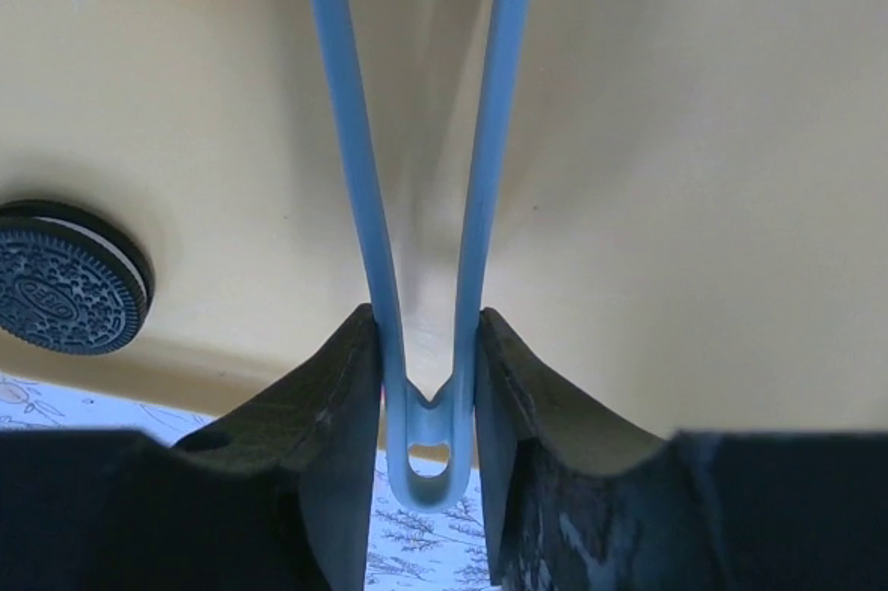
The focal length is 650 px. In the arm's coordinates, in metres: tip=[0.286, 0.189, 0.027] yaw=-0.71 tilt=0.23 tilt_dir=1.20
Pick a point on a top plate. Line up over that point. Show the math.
Top plate: at (778, 260)
Spot straight below the gripper: (434, 261)
Error right in the image: about 0.083 m
Error up in the image: about 0.004 m
Image right, in the arm's axes = (cos(yaw), sin(yaw)) = (cos(-0.71), sin(-0.71)) = (0.758, -0.652)
Image up, in the arm's axes = (-sin(yaw), cos(yaw)) = (0.652, 0.758)
Move = error right * image right + error up * image up = 0.083 * (0.758, -0.652) + 0.004 * (0.652, 0.758) = (0.066, -0.051) m
Goal = tip + move = (0.286, 0.189) + (0.066, -0.051) = (0.352, 0.138) m
Distance to move = sqrt(0.066^2 + (-0.051)^2) = 0.083 m
Lined up before moving (within 0.02 m)? 0.083 >= 0.02, so no
